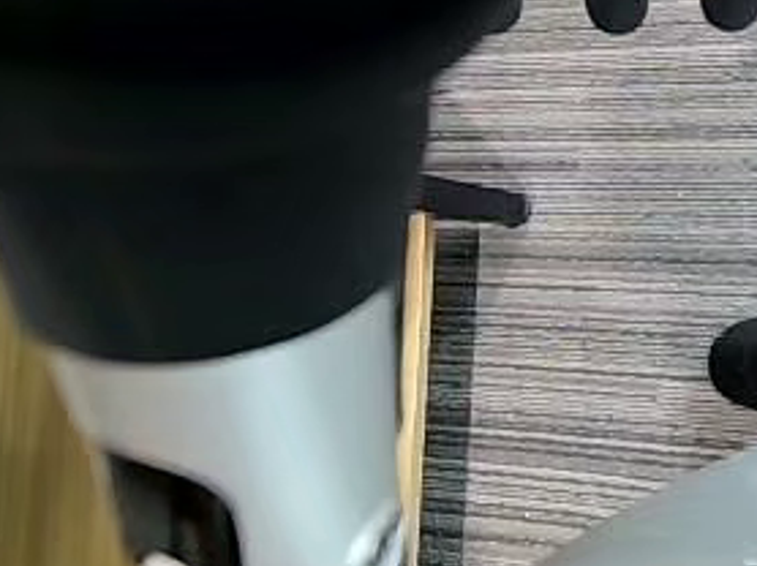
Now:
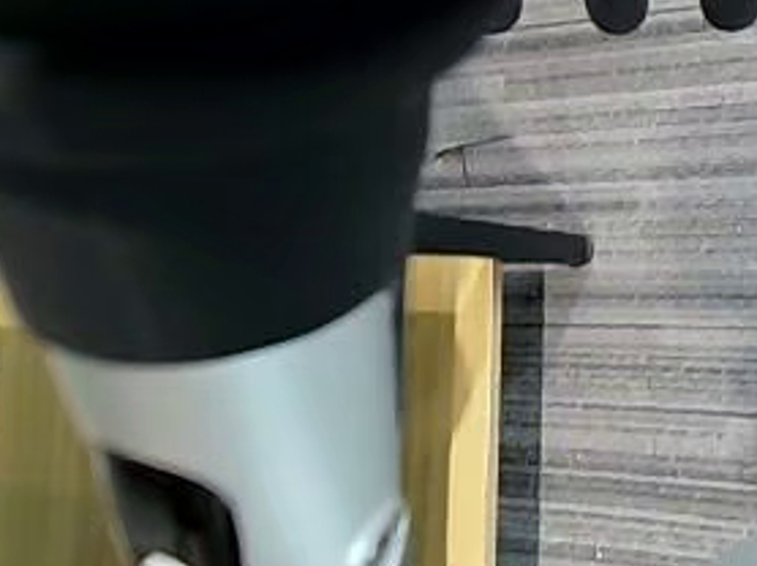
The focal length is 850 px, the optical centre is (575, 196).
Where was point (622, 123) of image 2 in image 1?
[565, 83]
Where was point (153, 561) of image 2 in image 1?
on the gripper
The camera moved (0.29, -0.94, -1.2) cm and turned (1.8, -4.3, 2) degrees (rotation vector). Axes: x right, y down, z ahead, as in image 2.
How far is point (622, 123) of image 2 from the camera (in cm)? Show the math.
In image 1: (565, 83)
Lens distortion: small
With the camera's turn undone = (565, 83) rotated by (-1.8, 4.3, -2) degrees = (625, 109)
Shift in y = 109 - 123 = -14 px
Pixels from centre = 109 - 196 = -87 px
Depth = (focal length · move down - pixels from centre · move ahead) / shift = (850 · (-0.94) - (-87) · (-1.2)) / (-14) = (-799 - 104.4) / (-14) = -903.4 / (-14) = 64.5 cm
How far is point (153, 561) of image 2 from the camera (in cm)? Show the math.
In image 1: it moves with the camera, so can't triangulate
Depth by eye ≈ 7.2 cm
